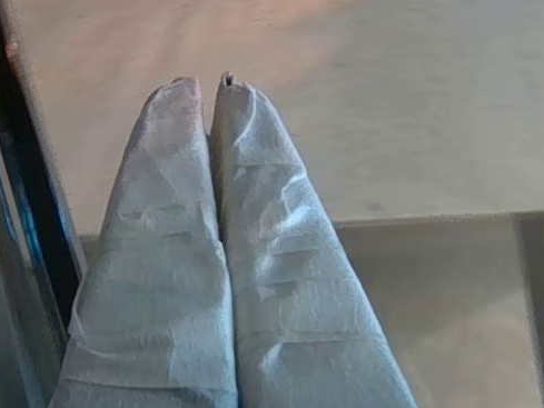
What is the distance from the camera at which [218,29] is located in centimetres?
39.8

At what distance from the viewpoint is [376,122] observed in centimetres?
40.7

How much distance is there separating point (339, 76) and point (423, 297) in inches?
5.04

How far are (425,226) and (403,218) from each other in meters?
0.013

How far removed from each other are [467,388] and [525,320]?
0.049m

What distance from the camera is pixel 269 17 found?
404 mm

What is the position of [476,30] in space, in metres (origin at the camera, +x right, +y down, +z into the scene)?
(0.113, -0.098, 0.426)

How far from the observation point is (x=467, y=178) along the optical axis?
413 mm

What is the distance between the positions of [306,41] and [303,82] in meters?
0.024

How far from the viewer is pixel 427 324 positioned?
1.362 feet

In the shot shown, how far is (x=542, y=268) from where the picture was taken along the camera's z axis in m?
0.426

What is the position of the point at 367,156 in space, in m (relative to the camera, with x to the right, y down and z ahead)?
(0.049, -0.026, 0.404)

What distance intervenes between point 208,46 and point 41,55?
0.093 meters

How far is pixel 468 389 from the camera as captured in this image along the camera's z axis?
0.416m

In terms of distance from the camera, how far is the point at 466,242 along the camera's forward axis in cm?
41.6

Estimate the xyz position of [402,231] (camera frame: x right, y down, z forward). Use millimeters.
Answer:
(67, 14, 405)

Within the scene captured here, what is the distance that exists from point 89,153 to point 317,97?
128mm

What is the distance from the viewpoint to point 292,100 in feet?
1.310
